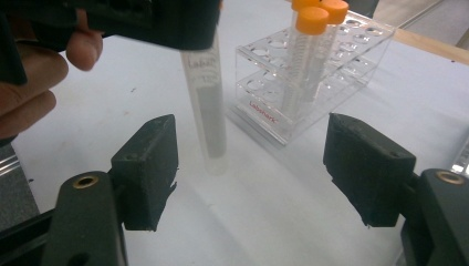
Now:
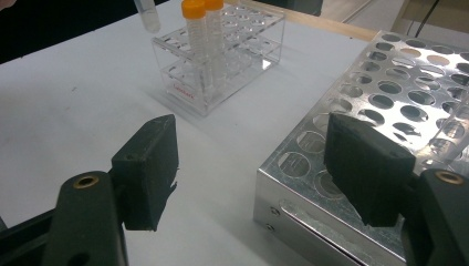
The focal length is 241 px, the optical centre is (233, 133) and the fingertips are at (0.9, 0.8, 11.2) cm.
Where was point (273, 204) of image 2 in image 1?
out of view
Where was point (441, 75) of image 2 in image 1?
out of view
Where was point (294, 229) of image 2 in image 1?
out of view
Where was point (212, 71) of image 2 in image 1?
[306, 95]
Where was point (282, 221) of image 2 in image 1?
out of view
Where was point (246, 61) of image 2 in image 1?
[339, 84]
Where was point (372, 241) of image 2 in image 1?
out of view
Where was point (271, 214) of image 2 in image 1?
out of view
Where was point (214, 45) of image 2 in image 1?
[317, 67]
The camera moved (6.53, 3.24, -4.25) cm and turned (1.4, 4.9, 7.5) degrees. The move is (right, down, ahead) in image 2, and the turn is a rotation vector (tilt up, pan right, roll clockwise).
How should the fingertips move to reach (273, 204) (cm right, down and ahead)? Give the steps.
In image 1: out of view, so can't triangulate
Depth by eye ≈ 16.0 cm
Right of the camera = (x - centre x) * depth / focal length = (273 - 233) * 16.0 / 241 = 2.7 cm
Down from the camera = (y - centre y) * depth / focal length = (204 - 133) * 16.0 / 241 = 4.7 cm
Offset = (right, down, depth) - fingertips = (2.7, 4.7, 16.0) - (0.9, 0.8, 11.2) = (1.8, 3.9, 4.8) cm
If I closed now, would that point be between the fingertips? no
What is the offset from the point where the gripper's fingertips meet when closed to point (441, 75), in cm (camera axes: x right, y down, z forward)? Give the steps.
In image 1: out of view, so can't triangulate
Depth by eye ≈ 20.5 cm
Right of the camera ≈ 17.9 cm
Down from the camera ≈ -5.0 cm
Offset = (right, down, depth) - fingertips = (17.9, -5.0, 20.5) - (0.9, 0.8, 11.2) = (17.0, -5.8, 9.3) cm
If I closed now, would that point be between the fingertips? no
